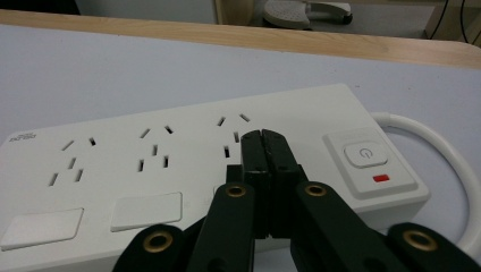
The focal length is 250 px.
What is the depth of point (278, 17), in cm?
153.8
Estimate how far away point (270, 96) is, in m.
0.154
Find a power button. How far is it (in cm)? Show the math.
Location: (364, 153)
Edge pixels: (347, 157), (384, 151)
Apparent size = sqrt((384 - 347)**2 + (157 - 151)**2) = 37 px
Real size ~ 1.8 cm
Depth = focal length * real size / apparent size = 250 * 1.8 / 37 = 12.2 cm
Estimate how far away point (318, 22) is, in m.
1.699
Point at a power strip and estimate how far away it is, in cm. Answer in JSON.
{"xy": [104, 178], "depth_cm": 12.0}
